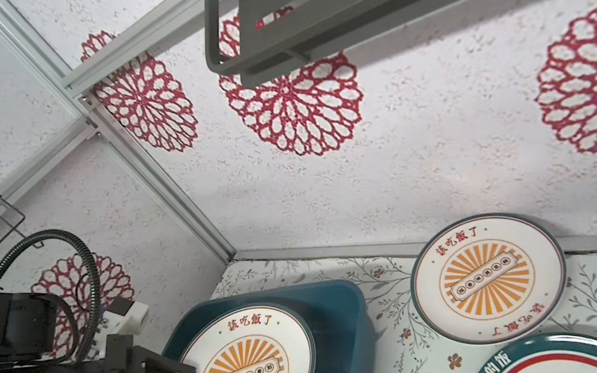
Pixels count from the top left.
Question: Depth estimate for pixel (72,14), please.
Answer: 58.6 cm

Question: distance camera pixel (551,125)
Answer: 39.8 cm

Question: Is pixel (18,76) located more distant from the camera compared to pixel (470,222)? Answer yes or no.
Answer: Yes

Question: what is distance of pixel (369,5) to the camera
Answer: 25.8 cm

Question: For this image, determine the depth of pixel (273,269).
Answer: 73.1 cm

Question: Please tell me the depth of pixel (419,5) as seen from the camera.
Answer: 27.5 cm

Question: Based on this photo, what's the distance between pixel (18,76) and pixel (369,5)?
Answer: 62.9 cm

